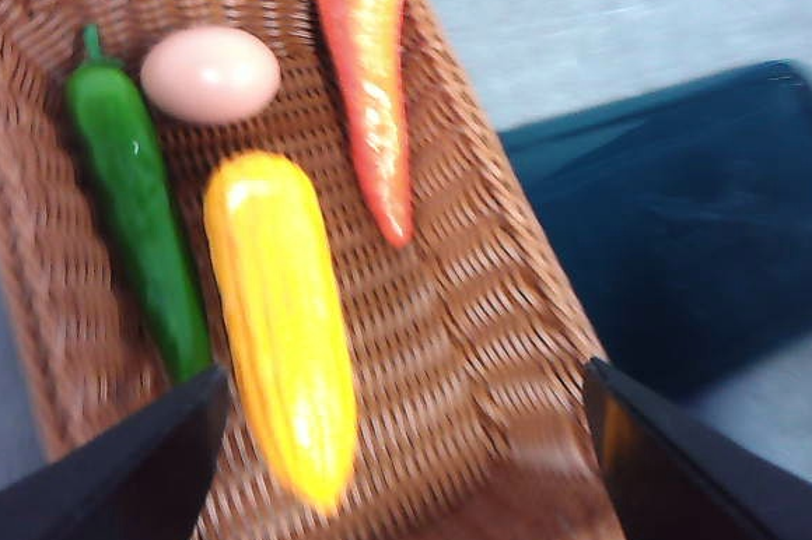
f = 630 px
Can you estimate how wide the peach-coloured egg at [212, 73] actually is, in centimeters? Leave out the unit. 4.3
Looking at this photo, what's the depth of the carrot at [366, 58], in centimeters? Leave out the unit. 28.7
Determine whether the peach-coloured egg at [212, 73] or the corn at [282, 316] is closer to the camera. corn
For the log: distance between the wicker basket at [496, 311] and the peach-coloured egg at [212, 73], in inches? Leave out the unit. 6.4
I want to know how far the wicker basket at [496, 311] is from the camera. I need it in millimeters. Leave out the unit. 283
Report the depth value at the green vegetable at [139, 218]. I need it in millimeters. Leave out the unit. 259
